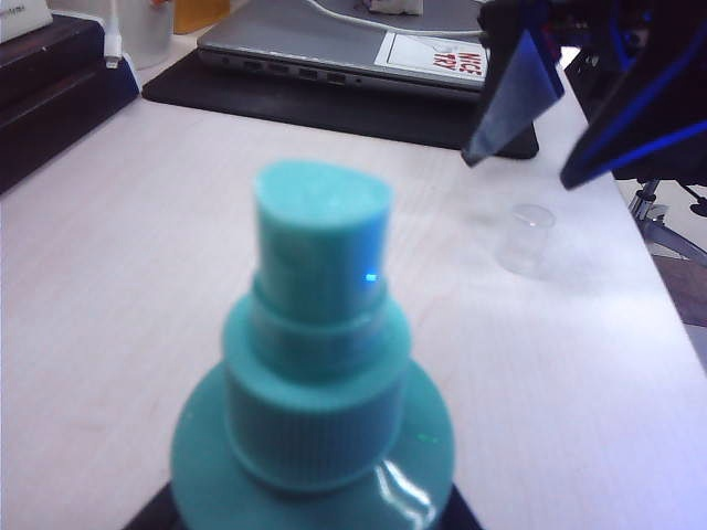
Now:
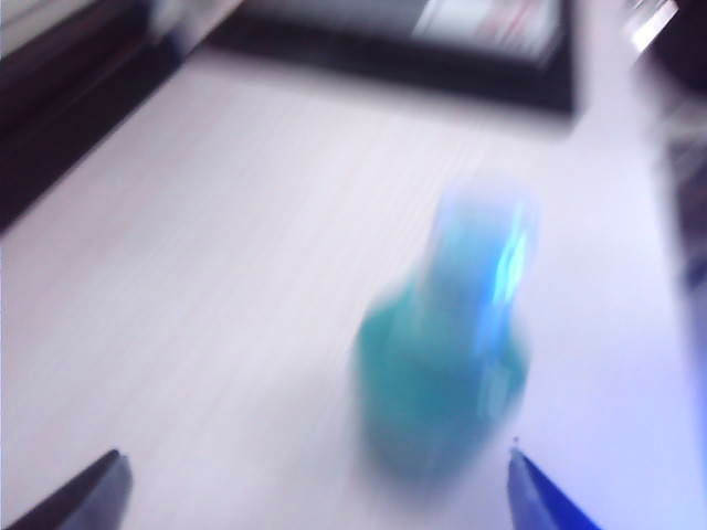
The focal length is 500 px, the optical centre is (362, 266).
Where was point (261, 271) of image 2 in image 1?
[212, 299]
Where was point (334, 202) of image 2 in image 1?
hidden
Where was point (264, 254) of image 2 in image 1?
[215, 282]
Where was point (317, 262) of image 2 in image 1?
hidden
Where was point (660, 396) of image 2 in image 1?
[680, 401]
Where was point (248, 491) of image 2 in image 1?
out of view
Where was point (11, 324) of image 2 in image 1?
out of view
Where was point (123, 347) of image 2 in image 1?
[32, 396]
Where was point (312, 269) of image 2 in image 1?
hidden
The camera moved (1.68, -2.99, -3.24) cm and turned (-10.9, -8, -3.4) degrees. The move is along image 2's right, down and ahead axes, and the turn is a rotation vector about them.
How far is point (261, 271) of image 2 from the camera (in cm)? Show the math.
Match in image 1: (212, 299)
Lens distortion: small
Corrected for the turn = (212, 299) rotated by (10.9, 8, 3.4) degrees = (286, 197)
Parallax in y = 197 - 271 = -74 px
Pixels from centre = 197 - 266 = -69 px
Depth = (focal length × move down - pixels from centre × move ahead) / parallax = (500 × (-2.99) - (-69) × (-3.24)) / (-74) = (-1495 - 223.56) / (-74) = -1718.56 / (-74) = 23.2 cm
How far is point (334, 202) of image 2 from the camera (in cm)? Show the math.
Match in image 1: hidden, so can't triangulate
Estimated depth ≈ 26.6 cm
